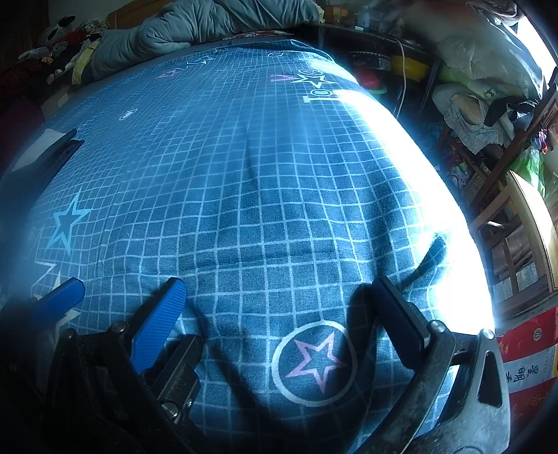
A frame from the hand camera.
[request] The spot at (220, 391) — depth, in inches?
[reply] 2.6
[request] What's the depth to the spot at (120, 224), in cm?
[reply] 11.5
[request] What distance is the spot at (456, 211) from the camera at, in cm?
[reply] 10.7
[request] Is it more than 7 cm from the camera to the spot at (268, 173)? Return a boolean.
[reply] true
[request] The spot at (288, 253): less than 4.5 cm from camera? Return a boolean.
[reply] false
